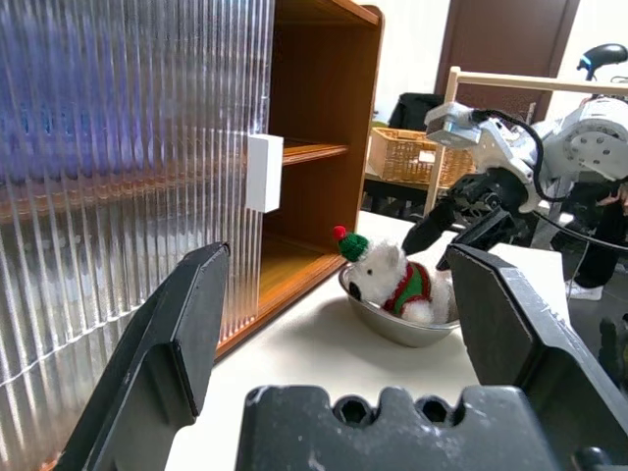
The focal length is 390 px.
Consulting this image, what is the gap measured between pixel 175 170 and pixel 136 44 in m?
0.071

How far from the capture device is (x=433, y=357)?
37.5cm

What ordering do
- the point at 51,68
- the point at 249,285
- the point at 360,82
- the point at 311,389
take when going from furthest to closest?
1. the point at 360,82
2. the point at 249,285
3. the point at 51,68
4. the point at 311,389

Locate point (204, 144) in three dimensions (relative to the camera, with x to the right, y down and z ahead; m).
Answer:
(-0.072, -0.061, 0.254)

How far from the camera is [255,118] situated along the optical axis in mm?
293

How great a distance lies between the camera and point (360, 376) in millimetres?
344

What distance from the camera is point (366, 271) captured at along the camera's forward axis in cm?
41.5

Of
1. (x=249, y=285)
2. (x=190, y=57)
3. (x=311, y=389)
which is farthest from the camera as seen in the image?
(x=249, y=285)

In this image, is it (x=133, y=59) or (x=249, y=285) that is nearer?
(x=133, y=59)

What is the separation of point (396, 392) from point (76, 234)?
0.187 m

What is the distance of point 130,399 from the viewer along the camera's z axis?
2.39 inches

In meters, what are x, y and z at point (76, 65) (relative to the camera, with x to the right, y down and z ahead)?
(-0.109, -0.079, 0.174)

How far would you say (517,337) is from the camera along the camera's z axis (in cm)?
7.4

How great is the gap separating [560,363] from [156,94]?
0.732 ft

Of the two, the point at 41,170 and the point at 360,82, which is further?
the point at 360,82

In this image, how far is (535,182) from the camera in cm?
36.4

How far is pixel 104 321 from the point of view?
0.720 ft

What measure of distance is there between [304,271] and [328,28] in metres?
0.311

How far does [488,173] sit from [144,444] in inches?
15.25

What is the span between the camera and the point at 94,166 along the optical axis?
193mm

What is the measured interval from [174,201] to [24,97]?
9.6cm

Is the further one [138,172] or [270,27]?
[270,27]

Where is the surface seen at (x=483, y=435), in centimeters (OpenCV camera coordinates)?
(2.5, 2.9, 5.6)
